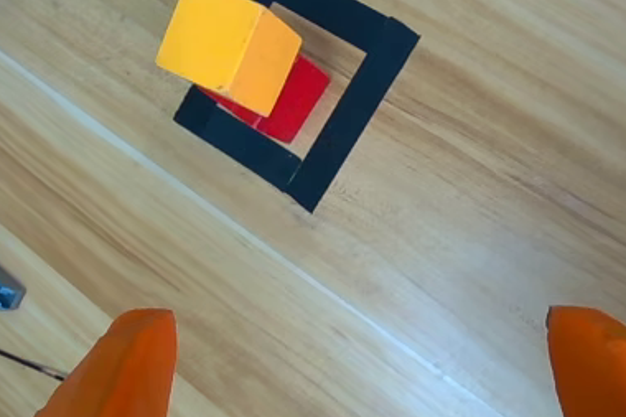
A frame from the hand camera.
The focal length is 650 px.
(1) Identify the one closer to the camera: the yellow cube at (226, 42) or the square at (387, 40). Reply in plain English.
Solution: Checking the yellow cube at (226, 42) against the square at (387, 40), the one with less depth is the yellow cube.
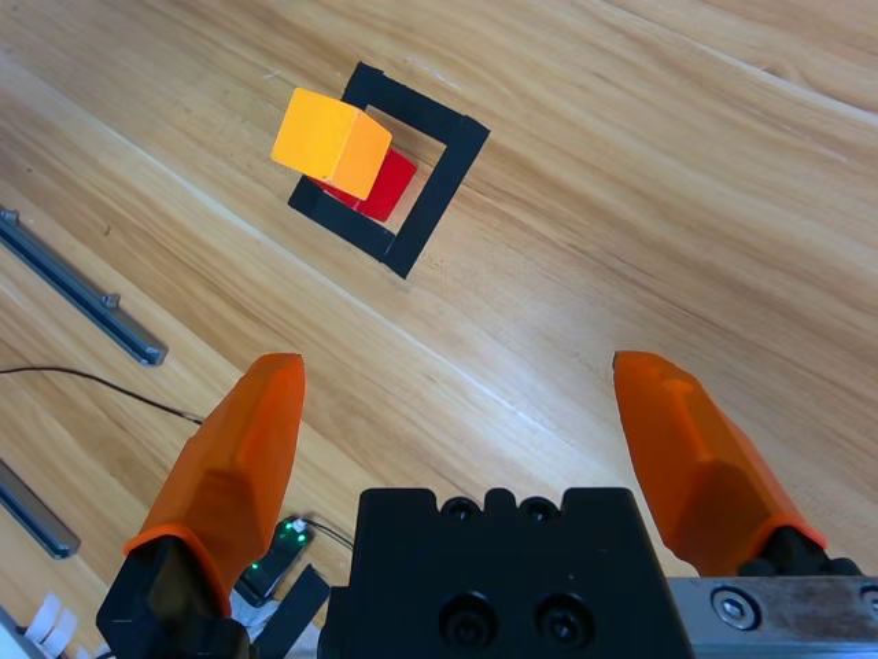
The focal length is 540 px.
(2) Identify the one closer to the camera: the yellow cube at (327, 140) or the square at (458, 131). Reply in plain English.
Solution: Checking the yellow cube at (327, 140) against the square at (458, 131), the one with less depth is the yellow cube.
